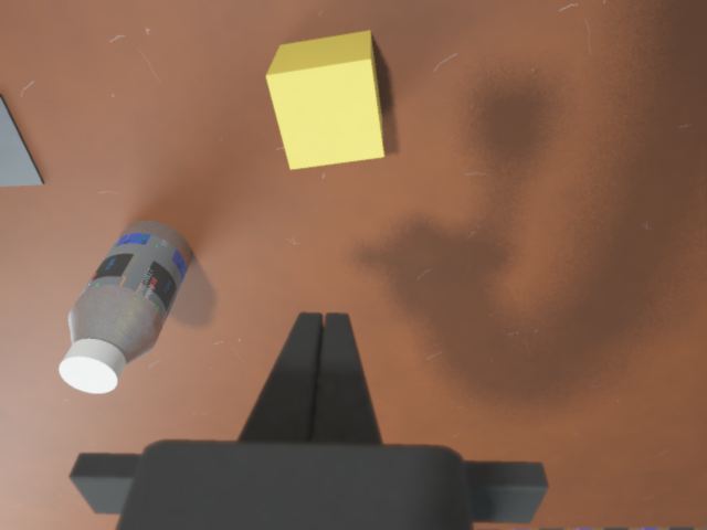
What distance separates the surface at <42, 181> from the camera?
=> 34cm.
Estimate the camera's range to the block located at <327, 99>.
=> 25cm.
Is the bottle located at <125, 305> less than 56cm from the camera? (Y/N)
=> Y.
